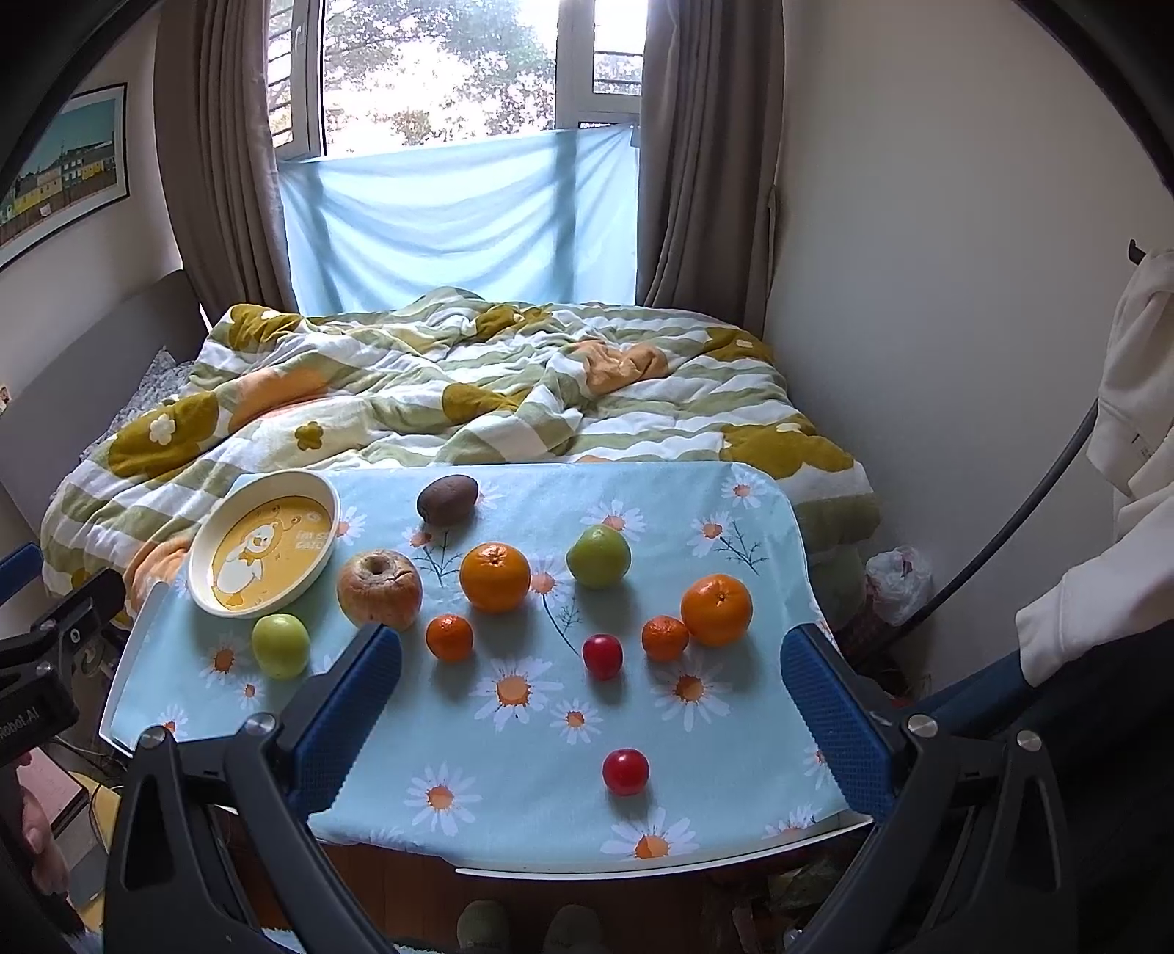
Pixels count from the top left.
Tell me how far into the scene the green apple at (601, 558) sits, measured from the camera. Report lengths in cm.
36.6 cm

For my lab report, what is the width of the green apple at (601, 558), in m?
0.053 m

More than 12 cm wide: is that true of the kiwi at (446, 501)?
no

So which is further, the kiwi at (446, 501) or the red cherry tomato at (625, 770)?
the kiwi

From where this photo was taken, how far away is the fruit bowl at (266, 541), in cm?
40.3 cm

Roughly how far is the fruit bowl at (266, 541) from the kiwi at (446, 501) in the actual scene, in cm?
22.2 cm

